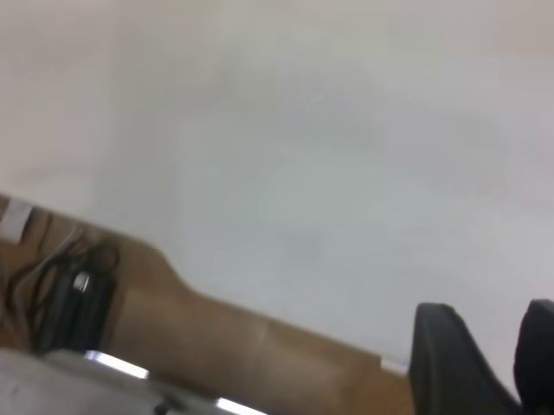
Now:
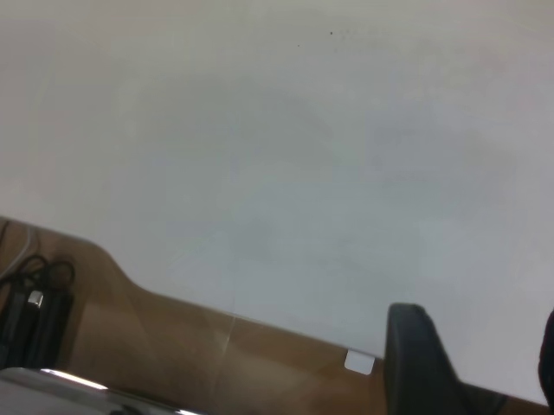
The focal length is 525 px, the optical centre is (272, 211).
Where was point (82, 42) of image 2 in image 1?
[140, 43]
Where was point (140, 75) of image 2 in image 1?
[196, 77]
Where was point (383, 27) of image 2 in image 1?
[444, 31]
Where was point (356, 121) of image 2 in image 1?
[413, 128]
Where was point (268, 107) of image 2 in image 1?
[323, 112]
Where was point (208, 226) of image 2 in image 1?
[258, 232]
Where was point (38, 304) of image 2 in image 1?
[83, 288]
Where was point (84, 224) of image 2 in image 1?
[138, 224]
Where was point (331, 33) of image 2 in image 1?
[389, 36]
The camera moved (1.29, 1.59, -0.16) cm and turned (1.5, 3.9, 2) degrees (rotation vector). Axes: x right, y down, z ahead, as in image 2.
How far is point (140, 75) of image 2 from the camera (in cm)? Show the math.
Same point in image 1: (196, 77)
Lens distortion: small
With the camera's turn undone = (196, 77) rotated by (-1.5, -3.9, -2) degrees = (155, 93)
Disparity in y = 93 − 75 = 18 px
Pixels from centre = 93 − 211 = -118 px
Depth = (focal length × move down − pixels from centre × move ahead) ÷ disparity = (525 × 1.59 − (-118) × (-0.16)) ÷ 18 = (834.75 − 18.88) ÷ 18 = 815.87 ÷ 18 = 45.3 cm
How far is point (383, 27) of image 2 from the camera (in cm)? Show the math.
Same point in image 1: (444, 31)
Lens distortion: small
With the camera's turn undone = (444, 31) rotated by (-1.5, -3.9, -2) degrees = (398, 44)
Disparity in y = 44 − 27 = 17 px
Pixels from centre = 44 − 211 = -167 px
Depth = (focal length × move down − pixels from centre × move ahead) ÷ disparity = (525 × 1.59 − (-167) × (-0.16)) ÷ 17 = (834.75 − 26.72) ÷ 17 = 808.03 ÷ 17 = 47.5 cm
